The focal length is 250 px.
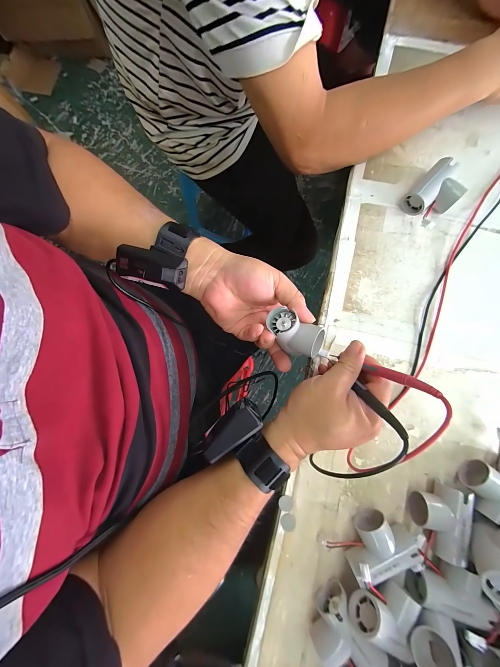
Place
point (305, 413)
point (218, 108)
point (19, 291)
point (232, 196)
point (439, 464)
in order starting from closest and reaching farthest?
point (19, 291)
point (305, 413)
point (439, 464)
point (218, 108)
point (232, 196)

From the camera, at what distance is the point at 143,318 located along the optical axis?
28.3cm

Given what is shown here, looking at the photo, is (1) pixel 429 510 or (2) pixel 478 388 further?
(2) pixel 478 388

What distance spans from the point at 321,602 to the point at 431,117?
0.610m

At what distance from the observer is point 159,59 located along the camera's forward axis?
0.412 meters

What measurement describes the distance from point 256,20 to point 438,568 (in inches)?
24.04

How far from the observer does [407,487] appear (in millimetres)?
298

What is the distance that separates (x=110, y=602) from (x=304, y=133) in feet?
1.730

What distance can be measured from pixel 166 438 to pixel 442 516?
0.312m

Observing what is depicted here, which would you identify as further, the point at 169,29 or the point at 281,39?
the point at 169,29

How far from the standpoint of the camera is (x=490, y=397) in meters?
0.311

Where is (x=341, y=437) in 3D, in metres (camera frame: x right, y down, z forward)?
(0.085, 0.097, 0.231)

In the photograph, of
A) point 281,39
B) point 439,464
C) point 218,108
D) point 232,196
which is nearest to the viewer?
point 281,39

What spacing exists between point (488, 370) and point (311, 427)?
0.261 meters

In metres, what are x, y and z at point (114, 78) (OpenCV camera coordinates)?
(-0.716, -1.349, 1.305)

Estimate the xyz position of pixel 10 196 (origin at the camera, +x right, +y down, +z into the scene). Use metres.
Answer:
(-0.181, -0.103, 0.186)

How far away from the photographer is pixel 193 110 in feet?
1.627

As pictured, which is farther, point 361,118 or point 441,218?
point 441,218

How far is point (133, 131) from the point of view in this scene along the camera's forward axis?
1.271m

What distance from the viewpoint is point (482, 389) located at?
31.3 centimetres

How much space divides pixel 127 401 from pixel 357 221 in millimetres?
368

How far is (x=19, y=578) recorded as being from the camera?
15.5 centimetres

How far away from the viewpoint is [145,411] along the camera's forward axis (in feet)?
0.820
